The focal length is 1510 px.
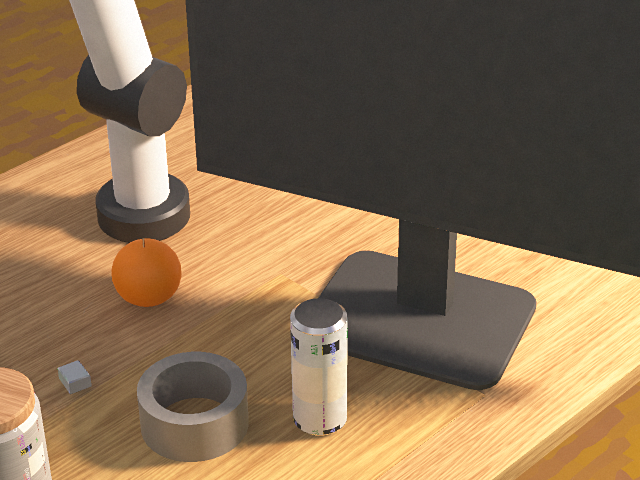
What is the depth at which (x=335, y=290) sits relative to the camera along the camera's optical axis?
5.344ft

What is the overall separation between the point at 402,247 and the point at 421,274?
0.118 feet

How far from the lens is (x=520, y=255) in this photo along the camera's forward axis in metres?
1.695

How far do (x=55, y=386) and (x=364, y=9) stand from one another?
490 millimetres

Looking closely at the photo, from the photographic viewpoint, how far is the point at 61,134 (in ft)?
11.447

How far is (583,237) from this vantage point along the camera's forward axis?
4.761ft

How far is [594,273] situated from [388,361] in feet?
0.923

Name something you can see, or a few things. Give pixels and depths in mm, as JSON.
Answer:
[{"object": "block", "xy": [74, 377], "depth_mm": 1509}]

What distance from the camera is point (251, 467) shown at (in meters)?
1.426

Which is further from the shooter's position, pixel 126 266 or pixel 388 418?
pixel 126 266

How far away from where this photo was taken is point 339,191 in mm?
1544

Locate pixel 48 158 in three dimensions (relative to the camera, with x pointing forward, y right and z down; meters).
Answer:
(1.866, -0.336, -0.101)

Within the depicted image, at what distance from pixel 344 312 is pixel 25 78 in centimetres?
245.9

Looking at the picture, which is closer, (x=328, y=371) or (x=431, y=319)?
(x=328, y=371)

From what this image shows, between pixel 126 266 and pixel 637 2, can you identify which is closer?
pixel 637 2

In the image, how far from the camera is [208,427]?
55.56 inches

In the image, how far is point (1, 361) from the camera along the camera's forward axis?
1.555 metres

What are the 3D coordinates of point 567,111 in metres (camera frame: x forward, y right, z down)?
(1.381, 0.227, -0.118)
